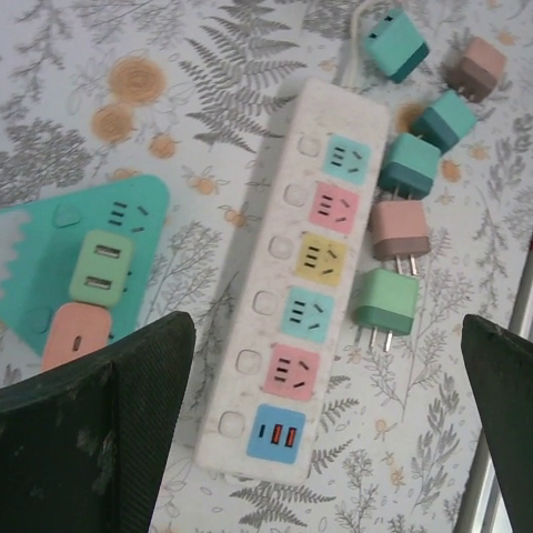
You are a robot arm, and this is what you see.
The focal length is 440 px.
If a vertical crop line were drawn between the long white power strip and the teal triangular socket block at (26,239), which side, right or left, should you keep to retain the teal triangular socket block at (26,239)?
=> left
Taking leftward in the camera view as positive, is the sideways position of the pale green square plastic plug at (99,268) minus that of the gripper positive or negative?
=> positive
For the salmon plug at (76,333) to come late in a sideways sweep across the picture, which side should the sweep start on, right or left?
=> right
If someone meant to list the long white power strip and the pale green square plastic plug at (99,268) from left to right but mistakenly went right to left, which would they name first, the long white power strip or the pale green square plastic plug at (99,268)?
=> the long white power strip
